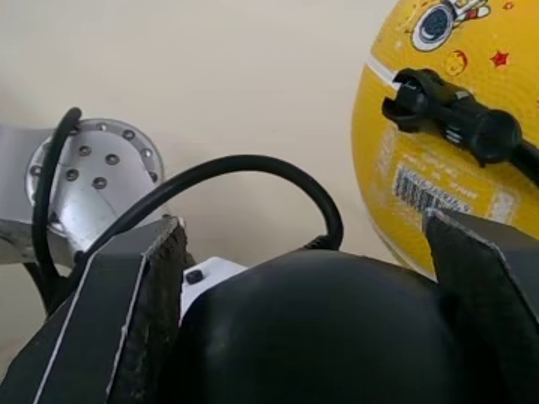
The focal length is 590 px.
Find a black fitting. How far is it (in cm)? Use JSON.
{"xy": [430, 104], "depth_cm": 16.9}
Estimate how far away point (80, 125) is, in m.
0.25
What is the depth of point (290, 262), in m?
0.09
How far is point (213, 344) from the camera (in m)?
0.08
